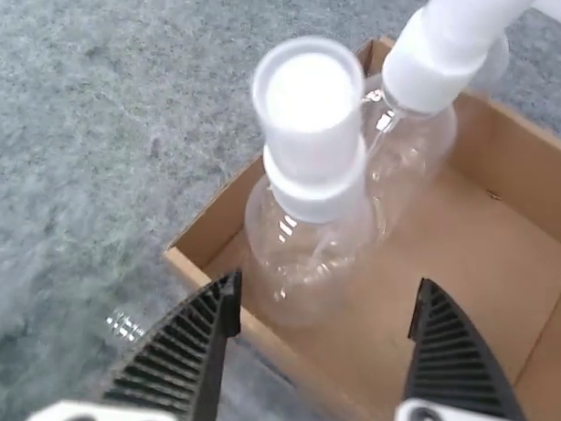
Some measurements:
* **the spot at pixel (140, 377) observed depth:** 9.0 centimetres.
* **the cardboard box at (502, 232) observed depth:** 27.3 centimetres.
* **the spot at pixel (424, 255) observed depth:** 26.6 centimetres.
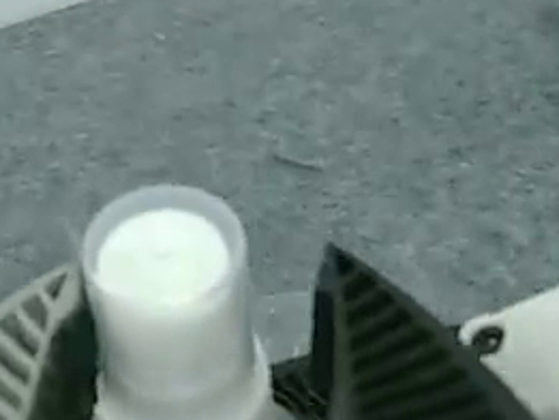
* **the spot at pixel (71, 416) observed depth:** 11.8 centimetres.
* **the spot at pixel (148, 373) observed depth:** 12.3 centimetres.
* **the spot at pixel (73, 301) observed depth:** 11.9 centimetres.
